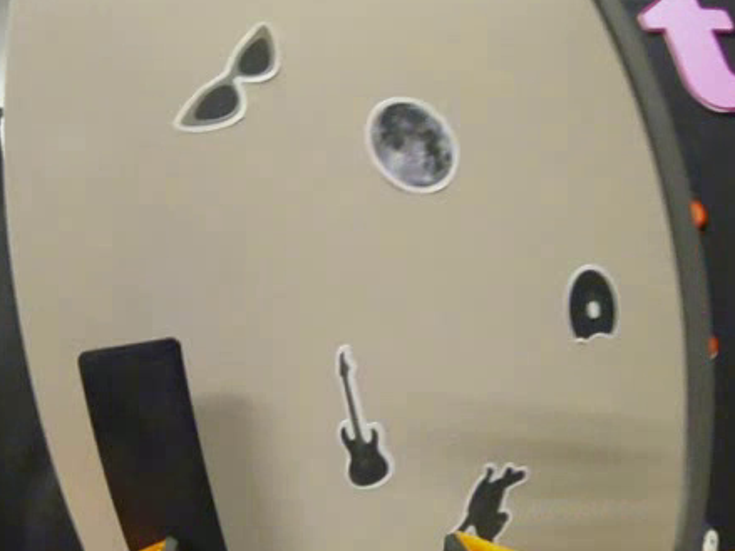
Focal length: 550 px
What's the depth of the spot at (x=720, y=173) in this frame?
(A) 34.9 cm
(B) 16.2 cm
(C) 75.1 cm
(C) 75.1 cm
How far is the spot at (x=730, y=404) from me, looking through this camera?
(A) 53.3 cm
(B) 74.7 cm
(B) 74.7 cm
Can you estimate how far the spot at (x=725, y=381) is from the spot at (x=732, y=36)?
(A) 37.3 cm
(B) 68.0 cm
(B) 68.0 cm
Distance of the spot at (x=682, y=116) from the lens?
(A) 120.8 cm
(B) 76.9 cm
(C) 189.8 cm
(B) 76.9 cm
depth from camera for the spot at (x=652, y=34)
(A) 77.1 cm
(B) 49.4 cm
(A) 77.1 cm
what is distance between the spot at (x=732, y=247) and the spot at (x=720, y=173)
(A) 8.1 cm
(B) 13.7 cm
(B) 13.7 cm
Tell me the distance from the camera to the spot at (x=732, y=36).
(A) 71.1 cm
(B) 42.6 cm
(A) 71.1 cm
